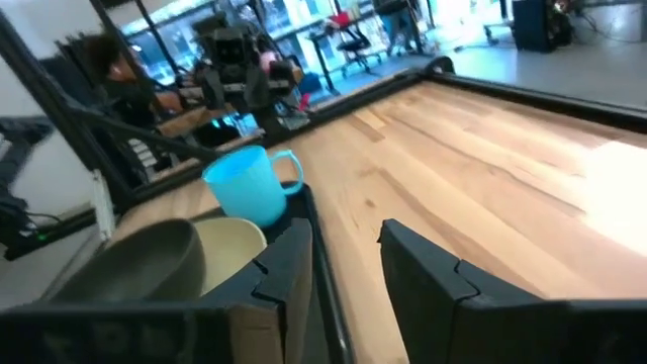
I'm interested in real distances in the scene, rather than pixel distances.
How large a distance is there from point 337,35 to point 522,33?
83.84 inches

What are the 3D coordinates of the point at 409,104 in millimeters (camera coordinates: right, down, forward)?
(174, -152, 652)

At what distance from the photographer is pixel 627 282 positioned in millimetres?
221

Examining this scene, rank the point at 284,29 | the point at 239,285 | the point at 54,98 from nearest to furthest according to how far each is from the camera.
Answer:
the point at 239,285
the point at 54,98
the point at 284,29

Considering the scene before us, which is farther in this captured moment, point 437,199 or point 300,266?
point 437,199

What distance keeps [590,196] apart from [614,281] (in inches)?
3.84

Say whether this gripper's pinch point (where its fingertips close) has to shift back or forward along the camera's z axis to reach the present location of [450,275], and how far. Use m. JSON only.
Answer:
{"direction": "back", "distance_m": 0.042}

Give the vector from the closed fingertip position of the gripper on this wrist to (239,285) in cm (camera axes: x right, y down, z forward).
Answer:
(-2.7, 0.2, -4.5)

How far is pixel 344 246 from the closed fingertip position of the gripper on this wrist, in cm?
28.3

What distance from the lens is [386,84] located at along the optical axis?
781mm

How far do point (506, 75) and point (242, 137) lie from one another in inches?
112.07

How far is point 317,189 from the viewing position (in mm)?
514

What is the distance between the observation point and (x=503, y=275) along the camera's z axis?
10.33 inches

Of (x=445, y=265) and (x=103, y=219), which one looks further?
(x=103, y=219)

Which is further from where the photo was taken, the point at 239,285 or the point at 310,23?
the point at 310,23

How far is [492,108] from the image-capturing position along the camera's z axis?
1.676 ft

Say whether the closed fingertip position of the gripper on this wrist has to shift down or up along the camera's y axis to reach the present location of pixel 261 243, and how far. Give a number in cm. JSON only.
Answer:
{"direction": "down", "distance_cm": 5.0}

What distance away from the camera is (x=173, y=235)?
1.135ft

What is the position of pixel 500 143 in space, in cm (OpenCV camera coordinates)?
(22.9, -4.9, 42.0)

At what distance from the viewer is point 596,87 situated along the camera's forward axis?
2174 mm

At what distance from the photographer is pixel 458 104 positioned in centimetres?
56.8

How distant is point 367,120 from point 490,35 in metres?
4.005

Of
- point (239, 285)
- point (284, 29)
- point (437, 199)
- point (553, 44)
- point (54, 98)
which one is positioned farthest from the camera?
point (284, 29)

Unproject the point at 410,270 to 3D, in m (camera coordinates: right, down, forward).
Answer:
(0.021, 0.021, 0.078)

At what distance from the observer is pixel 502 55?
330.4 cm

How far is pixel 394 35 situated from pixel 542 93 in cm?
442.3

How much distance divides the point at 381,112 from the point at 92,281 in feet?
1.803
